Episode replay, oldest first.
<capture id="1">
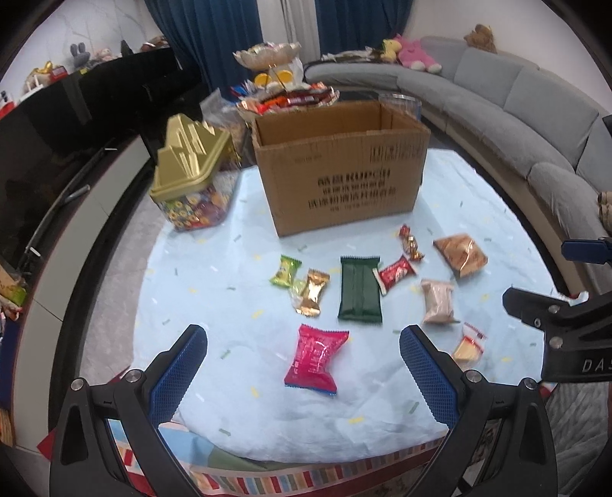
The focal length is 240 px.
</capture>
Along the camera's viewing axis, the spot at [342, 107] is 33.6 cm out.
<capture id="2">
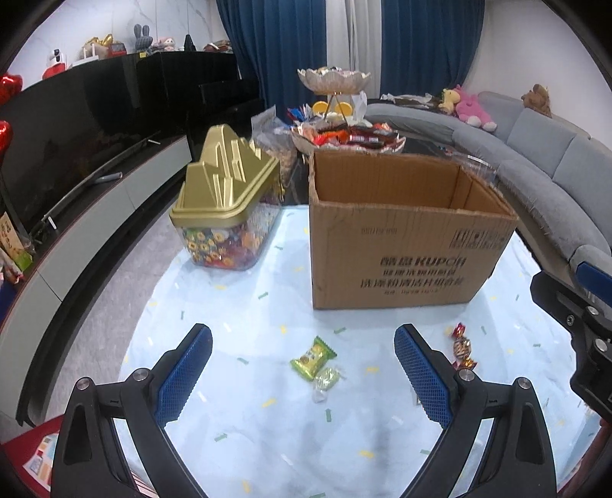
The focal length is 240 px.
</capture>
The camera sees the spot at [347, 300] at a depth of 27.1 cm.
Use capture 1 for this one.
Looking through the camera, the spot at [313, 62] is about 171.8 cm away.
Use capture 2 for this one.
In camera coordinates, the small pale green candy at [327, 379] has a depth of 22.0 cm.
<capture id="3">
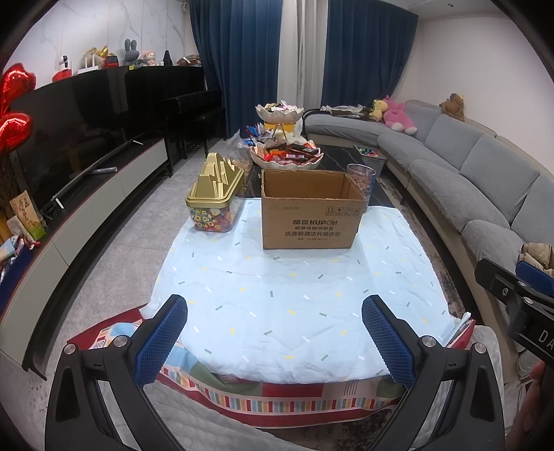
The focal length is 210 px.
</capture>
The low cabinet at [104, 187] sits 95.6 cm from the camera.
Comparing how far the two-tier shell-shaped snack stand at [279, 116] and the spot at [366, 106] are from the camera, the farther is the spot at [366, 106].
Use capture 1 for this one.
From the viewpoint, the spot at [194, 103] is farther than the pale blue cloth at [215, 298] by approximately 133.4 cm.
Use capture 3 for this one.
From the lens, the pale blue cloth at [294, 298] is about 42.6 cm away.
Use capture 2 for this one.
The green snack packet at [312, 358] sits 23.3 cm from the camera.
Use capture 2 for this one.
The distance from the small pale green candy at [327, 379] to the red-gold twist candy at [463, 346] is 16.5 cm.
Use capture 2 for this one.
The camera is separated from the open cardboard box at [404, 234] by 19.6 cm.
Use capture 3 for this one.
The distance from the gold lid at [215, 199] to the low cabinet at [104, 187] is 100.1 cm.
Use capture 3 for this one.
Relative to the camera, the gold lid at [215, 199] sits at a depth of 51.5 cm.
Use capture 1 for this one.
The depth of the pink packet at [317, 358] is 21.9 cm.
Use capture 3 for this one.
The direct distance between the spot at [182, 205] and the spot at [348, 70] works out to 256.5 cm.
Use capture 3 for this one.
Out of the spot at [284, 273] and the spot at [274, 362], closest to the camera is the spot at [274, 362].
